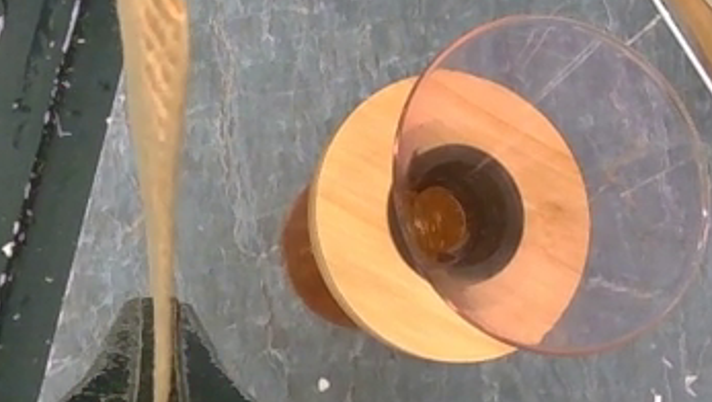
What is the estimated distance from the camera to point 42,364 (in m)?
0.449

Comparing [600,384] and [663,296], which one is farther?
[600,384]

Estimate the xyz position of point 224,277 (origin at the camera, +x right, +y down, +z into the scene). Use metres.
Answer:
(-0.073, 0.043, 0.485)

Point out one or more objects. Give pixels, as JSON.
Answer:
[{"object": "filter", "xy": [150, 72]}, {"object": "wooden ring", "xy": [362, 238]}, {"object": "clear pink dripper", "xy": [587, 185]}]

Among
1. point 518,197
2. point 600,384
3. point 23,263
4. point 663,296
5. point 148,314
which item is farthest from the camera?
point 600,384

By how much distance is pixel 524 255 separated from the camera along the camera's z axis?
38.6cm

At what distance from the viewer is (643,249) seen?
0.358 m

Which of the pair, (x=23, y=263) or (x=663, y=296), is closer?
(x=663, y=296)

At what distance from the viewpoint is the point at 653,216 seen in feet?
1.168

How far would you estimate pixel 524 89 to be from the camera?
385mm

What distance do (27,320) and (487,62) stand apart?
26.7cm

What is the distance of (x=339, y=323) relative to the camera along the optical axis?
0.499m

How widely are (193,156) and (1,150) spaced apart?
0.349 ft

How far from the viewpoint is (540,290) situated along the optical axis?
0.384 meters

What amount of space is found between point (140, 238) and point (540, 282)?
0.211 m

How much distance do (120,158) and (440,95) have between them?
0.192 m

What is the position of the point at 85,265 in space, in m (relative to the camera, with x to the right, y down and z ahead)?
(-0.146, 0.035, 0.460)

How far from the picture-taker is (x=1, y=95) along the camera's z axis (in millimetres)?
456
